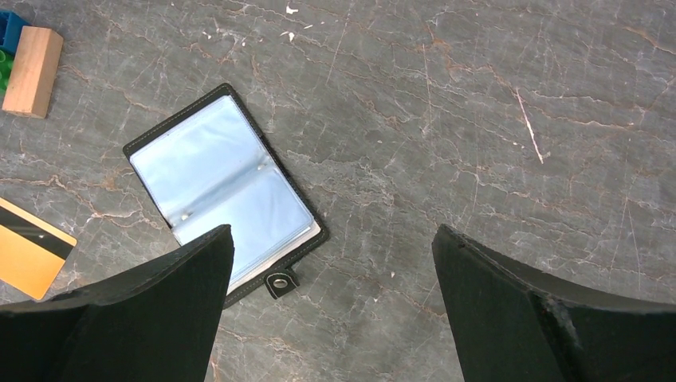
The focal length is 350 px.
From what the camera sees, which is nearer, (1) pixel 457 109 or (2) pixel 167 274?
(2) pixel 167 274

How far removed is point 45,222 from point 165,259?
25.7cm

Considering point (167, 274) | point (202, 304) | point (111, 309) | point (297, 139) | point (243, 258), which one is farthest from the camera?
point (297, 139)

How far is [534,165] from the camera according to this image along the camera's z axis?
0.29 metres

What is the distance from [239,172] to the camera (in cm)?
27.7

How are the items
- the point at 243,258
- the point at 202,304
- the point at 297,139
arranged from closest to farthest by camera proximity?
the point at 202,304 → the point at 243,258 → the point at 297,139

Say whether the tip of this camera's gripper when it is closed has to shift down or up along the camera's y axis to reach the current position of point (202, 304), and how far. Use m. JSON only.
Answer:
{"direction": "down", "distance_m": 0.021}

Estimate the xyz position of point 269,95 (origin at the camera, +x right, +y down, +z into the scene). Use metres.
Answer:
(-0.057, -0.083, 0.295)

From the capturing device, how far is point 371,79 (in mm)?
297

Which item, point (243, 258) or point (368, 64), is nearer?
point (243, 258)

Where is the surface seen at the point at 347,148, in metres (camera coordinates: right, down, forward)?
(0.009, -0.037, 0.288)

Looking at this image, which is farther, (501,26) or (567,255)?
(501,26)

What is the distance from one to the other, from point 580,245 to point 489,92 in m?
0.15

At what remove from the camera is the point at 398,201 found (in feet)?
0.93

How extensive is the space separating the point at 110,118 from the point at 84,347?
288 millimetres

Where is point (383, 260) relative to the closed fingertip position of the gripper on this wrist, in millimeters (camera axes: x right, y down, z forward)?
(39, 38, 126)

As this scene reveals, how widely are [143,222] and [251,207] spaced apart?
91 millimetres

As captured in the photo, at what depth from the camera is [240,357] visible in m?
0.27

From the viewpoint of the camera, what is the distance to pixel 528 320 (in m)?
0.07

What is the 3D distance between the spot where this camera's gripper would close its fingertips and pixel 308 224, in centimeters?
12.1

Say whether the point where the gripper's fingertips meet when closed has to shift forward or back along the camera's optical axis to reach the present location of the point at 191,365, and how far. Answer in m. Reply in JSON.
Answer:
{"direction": "back", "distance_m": 0.044}

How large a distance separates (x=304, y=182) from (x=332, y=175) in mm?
24

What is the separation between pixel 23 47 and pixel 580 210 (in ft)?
1.58

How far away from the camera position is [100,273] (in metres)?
0.27

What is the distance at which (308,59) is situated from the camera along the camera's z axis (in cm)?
29.9

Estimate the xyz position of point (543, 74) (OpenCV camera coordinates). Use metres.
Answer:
(0.181, -0.103, 0.299)

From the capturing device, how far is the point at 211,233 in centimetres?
12.8
